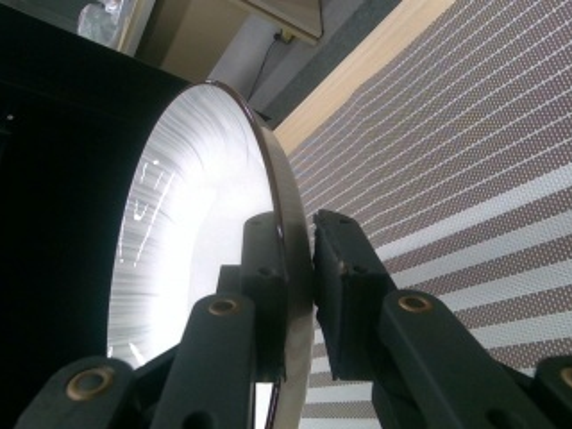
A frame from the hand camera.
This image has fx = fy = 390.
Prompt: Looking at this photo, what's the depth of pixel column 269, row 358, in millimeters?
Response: Around 78mm.

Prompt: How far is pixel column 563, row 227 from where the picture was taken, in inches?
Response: Around 7.9in.

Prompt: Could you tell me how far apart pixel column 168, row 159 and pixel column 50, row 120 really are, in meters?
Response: Around 1.358m.

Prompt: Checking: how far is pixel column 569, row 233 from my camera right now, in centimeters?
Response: Around 19.8cm.

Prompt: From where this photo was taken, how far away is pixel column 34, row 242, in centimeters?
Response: Around 121.1cm.

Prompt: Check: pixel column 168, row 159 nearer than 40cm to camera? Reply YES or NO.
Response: YES.

